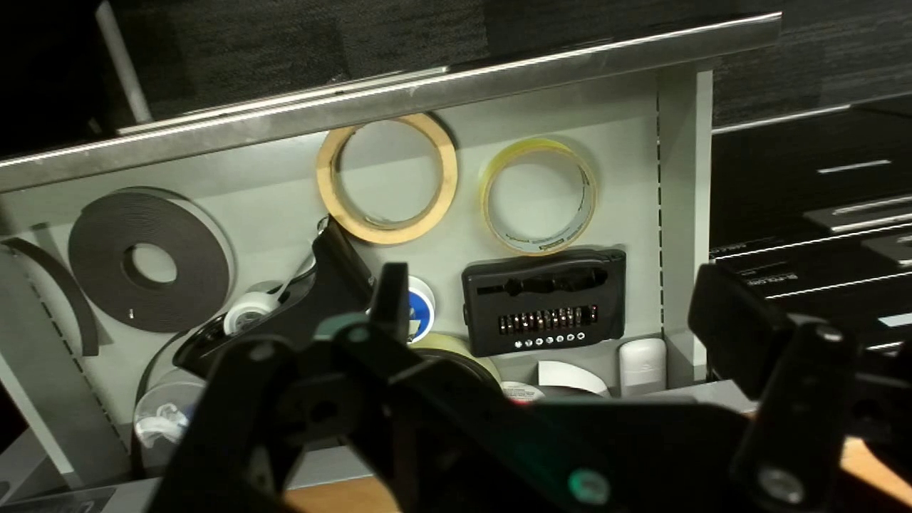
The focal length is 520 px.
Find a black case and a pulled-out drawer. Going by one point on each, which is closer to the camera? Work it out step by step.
Black case: pixel (546, 302), depth ~ 42.5 cm
Pulled-out drawer: pixel (534, 83), depth ~ 30.9 cm
Compare the depths: 30.9 < 42.5
Closer to the camera: pulled-out drawer
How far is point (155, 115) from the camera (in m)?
1.037
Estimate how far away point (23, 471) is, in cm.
43.7
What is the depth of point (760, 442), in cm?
7.4
